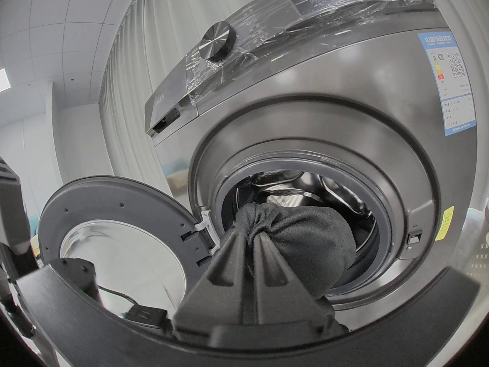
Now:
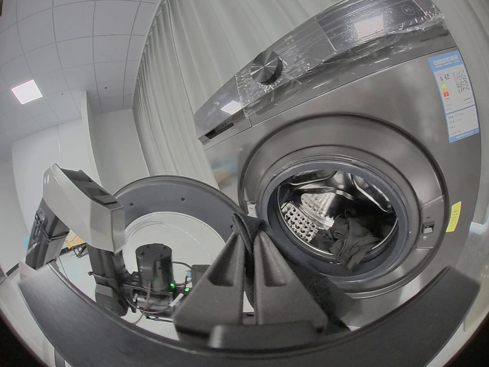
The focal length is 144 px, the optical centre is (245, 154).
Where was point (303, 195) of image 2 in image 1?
[269, 197]
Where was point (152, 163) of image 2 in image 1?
[117, 165]
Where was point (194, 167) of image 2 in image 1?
[158, 168]
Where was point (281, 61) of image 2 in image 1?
[235, 33]
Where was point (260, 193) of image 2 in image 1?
[213, 197]
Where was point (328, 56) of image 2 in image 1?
[291, 22]
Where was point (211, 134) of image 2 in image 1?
[160, 127]
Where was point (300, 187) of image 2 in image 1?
[266, 189]
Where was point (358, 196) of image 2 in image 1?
[328, 198]
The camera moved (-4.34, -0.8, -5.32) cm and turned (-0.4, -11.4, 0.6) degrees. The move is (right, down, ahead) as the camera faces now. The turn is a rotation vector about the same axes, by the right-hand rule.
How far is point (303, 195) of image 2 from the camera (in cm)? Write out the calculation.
Same point in image 1: (269, 197)
Lens distortion: small
Without the rotation = (269, 197) rotated by (0.4, 11.4, -0.6) degrees = (300, 198)
Disparity in x = 300 − 303 = -3 px, too small to triangulate
Depth ≈ 60.2 cm
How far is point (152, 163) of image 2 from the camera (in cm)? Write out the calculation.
Same point in image 1: (117, 165)
Lens distortion: too large to triangulate
Depth ≈ 278.1 cm
